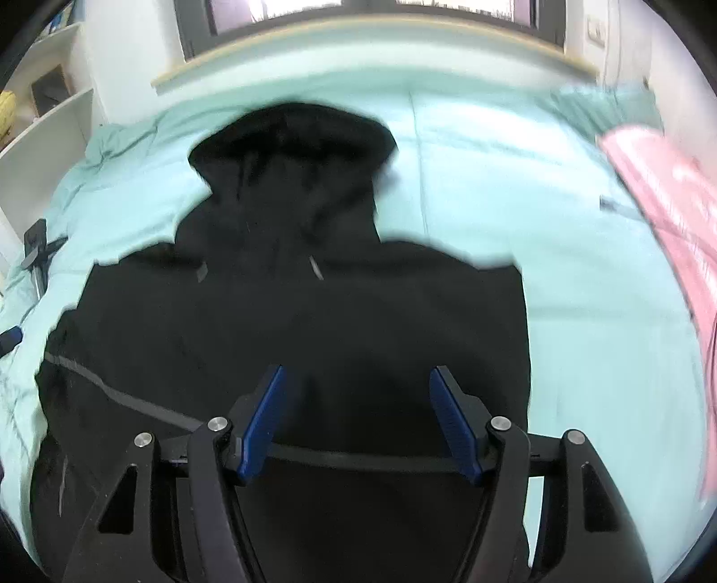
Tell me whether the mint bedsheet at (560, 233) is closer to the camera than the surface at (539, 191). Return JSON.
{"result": true}
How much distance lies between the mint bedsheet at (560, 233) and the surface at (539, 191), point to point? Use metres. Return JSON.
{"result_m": 0.084}
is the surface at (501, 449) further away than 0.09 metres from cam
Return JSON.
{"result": false}
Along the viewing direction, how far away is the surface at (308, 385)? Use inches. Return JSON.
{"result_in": 6.1}
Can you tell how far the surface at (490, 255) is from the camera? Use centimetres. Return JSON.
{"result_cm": 23.2}
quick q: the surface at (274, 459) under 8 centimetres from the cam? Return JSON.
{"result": false}
